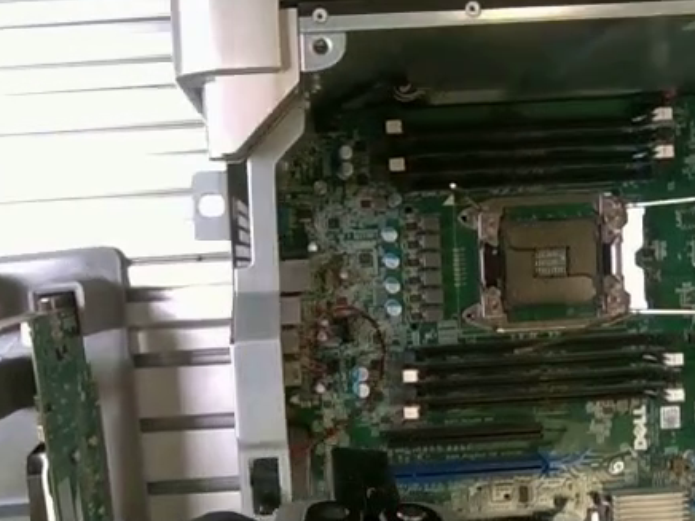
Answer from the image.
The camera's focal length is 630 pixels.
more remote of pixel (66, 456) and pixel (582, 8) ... Pixel (66, 456)
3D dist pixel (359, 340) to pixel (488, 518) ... 0.13 meters
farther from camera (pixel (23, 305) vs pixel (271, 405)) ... Pixel (23, 305)
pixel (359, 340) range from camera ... 0.36 meters
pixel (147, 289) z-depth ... 0.37 meters
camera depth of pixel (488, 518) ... 0.36 meters
